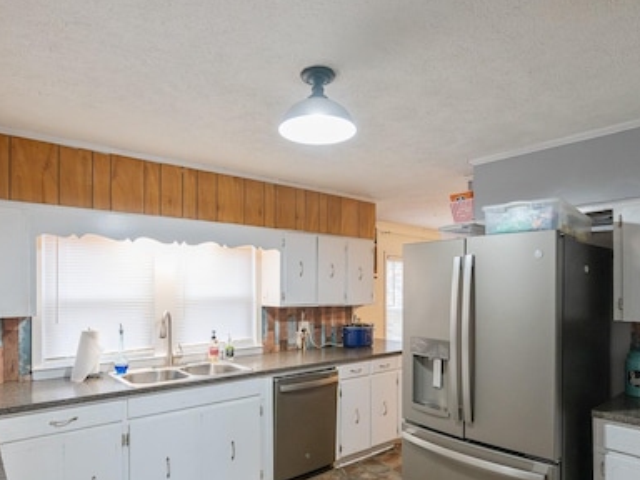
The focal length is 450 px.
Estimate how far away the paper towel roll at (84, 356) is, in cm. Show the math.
Endpoints: (92, 329), (79, 382)
True span ≈ 34.1 cm
Span in pixels = √((92 − 79)² + (382 − 329)²) = 55 px
Distance from the camera = focal length × true span / span in pixels = 450 × 34.1 / 55 = 279.0 cm
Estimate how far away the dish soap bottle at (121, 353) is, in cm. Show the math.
Endpoints: (121, 322), (121, 375)
True span ≈ 36.4 cm
Span in pixels = 375 − 322 = 53 px
Distance from the camera = focal length × true span / span in pixels = 450 × 36.4 / 53 = 309.1 cm
